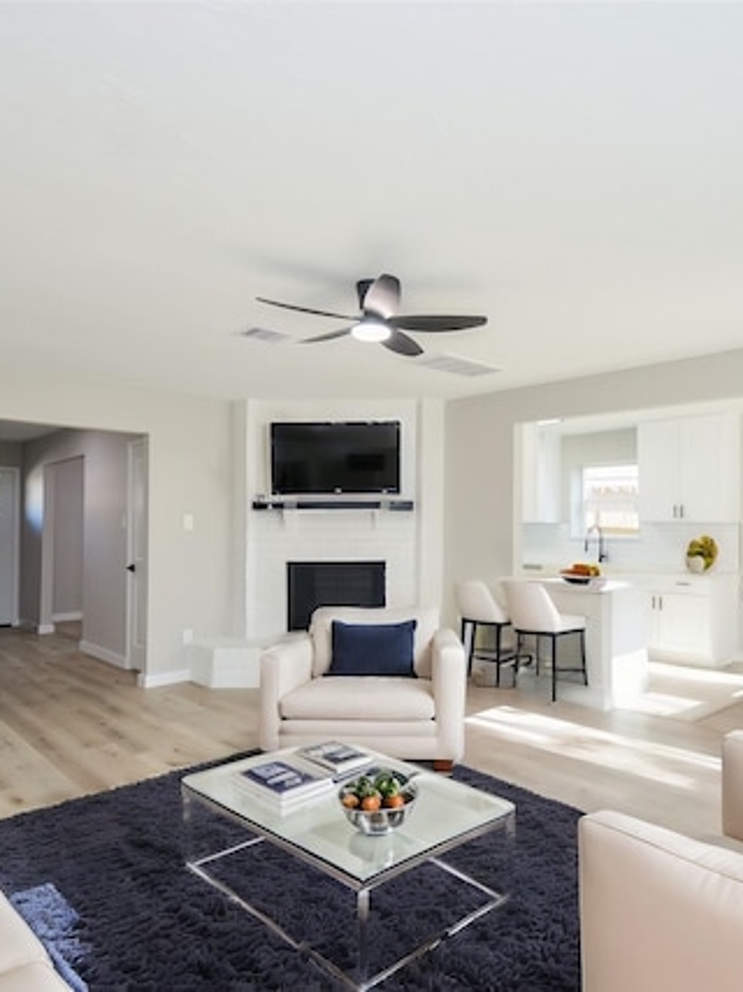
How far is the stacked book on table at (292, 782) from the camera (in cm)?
259.9
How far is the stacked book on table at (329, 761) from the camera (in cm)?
288.2
